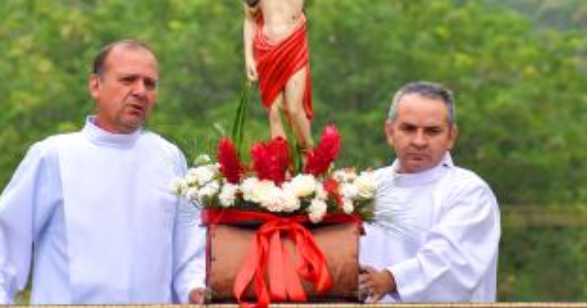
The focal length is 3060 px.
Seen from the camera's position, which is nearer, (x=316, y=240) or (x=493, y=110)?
(x=316, y=240)

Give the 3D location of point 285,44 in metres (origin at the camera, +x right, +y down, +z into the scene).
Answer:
(-0.03, -0.44, 12.29)

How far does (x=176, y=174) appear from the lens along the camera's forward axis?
11849 mm

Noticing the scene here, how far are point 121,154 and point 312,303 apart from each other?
1396 millimetres

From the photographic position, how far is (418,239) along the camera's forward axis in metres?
11.9

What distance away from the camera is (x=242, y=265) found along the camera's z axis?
1086 cm

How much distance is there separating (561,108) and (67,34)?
9.58 meters

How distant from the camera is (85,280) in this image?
38.4 feet

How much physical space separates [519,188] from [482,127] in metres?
2.18

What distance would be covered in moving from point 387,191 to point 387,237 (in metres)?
0.48

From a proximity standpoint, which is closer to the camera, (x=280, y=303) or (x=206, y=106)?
(x=280, y=303)

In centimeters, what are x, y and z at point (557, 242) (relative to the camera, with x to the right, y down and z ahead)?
(472, 158, 5462)

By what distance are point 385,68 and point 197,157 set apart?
4069 cm

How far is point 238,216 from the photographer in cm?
1104

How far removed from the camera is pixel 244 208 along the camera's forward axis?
435 inches

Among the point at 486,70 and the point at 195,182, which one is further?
the point at 486,70

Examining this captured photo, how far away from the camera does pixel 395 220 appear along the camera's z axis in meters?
11.4

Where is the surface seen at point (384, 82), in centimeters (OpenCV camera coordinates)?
(154, -122, 5205)

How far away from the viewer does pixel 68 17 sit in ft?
192

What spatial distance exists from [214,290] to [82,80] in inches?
1705

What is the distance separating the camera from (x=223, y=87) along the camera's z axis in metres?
51.4
